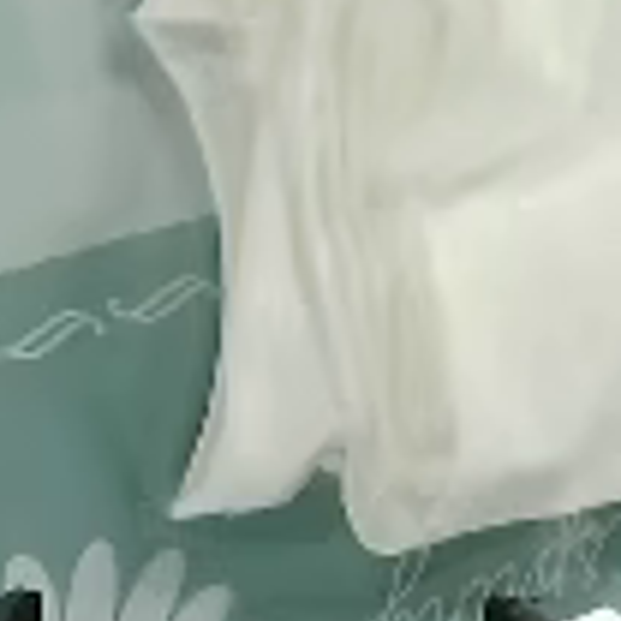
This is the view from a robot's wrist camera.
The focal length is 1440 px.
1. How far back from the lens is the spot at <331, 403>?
41 centimeters
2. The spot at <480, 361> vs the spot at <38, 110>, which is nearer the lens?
The spot at <38, 110>
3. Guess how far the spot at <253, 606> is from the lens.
40 centimeters
